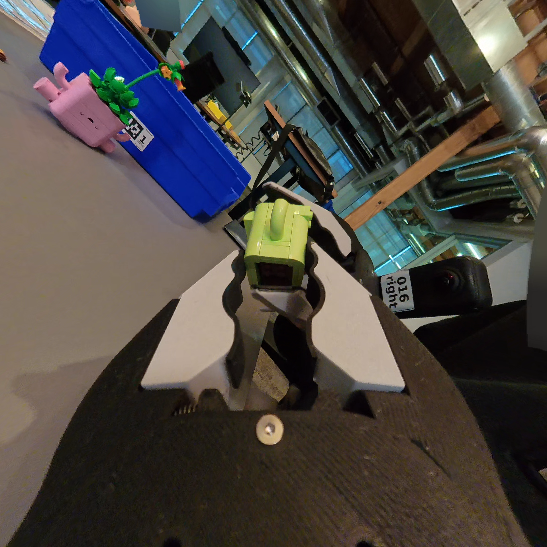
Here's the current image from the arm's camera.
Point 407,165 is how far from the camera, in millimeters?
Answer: 3686 millimeters, roughly.
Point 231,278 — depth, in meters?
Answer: Maybe 0.105 meters.
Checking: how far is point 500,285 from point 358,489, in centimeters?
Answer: Just about 346.7 centimeters.
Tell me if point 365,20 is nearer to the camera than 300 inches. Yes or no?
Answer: Yes.
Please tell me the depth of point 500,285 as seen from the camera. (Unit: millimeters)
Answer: It's roughly 2491 millimeters from the lens.
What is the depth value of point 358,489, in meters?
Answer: Maybe 0.042 meters.
